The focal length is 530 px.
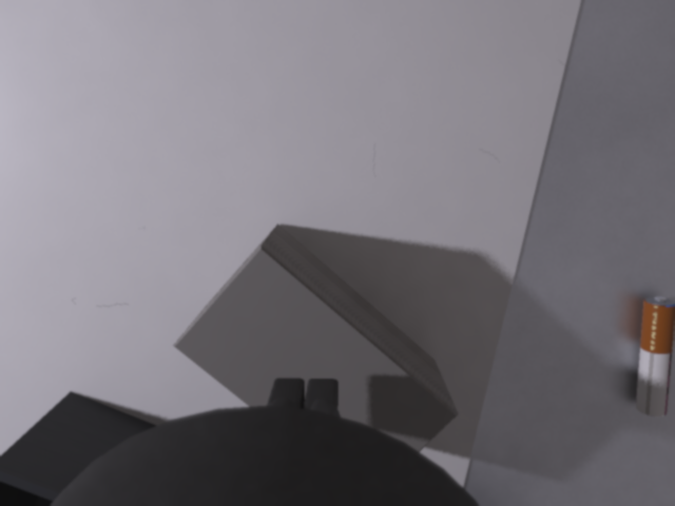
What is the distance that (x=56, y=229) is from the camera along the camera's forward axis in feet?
0.64

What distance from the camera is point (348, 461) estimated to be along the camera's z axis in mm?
60

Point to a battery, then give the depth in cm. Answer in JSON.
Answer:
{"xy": [655, 356], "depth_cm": 19.5}

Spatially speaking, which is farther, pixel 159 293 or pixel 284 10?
pixel 159 293

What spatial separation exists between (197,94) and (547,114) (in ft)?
0.40

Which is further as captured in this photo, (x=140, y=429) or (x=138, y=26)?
(x=140, y=429)

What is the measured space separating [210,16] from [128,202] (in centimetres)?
7.2

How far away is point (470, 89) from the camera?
18.4 cm

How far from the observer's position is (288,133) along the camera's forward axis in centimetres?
18.8

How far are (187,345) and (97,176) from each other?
77 millimetres

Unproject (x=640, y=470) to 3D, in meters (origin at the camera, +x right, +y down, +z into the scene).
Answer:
(0.123, 0.089, 0.215)

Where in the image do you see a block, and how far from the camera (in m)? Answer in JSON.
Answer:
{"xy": [315, 338], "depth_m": 0.158}

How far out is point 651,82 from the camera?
184mm

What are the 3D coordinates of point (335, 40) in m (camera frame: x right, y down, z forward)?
(-0.001, -0.073, 0.181)

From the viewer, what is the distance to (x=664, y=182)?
19.1 centimetres

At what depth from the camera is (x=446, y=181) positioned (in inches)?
7.51

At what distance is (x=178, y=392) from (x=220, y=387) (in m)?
0.02

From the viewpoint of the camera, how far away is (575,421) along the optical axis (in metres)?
0.21
